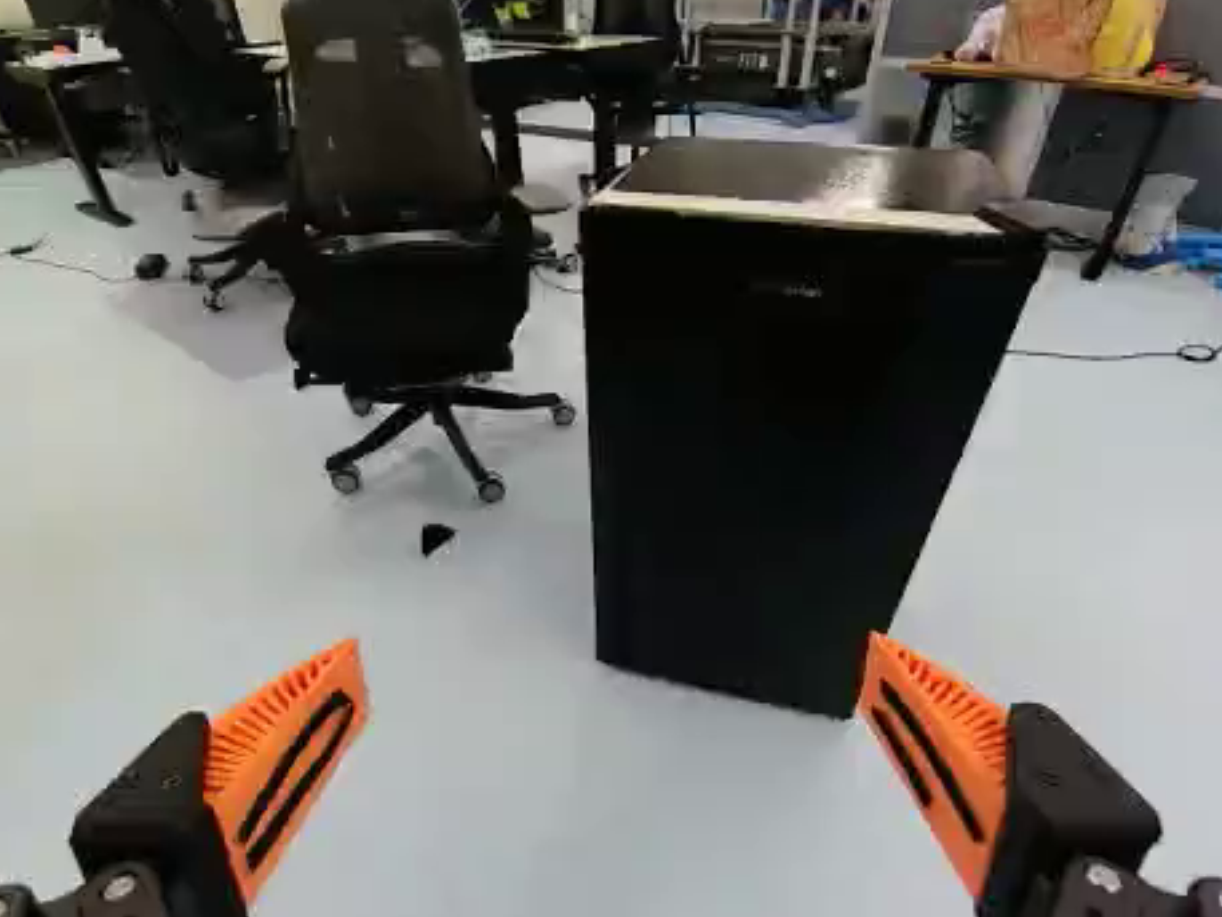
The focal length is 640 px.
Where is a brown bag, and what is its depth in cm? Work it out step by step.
Location: (1054, 9)
Opposite edges: (1006, 13), (1101, 27)
Size in pixels = √((1101 − 1006)² + (27 − 13)²) = 96 px
Real size ≈ 32.4 cm
Depth = focal length × real size / size in pixels = 640 × 32.4 / 96 = 216.0 cm
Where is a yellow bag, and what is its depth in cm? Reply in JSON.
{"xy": [1127, 36], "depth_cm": 223.0}
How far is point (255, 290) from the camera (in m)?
2.603
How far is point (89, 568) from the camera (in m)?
1.378
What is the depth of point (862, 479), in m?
0.780
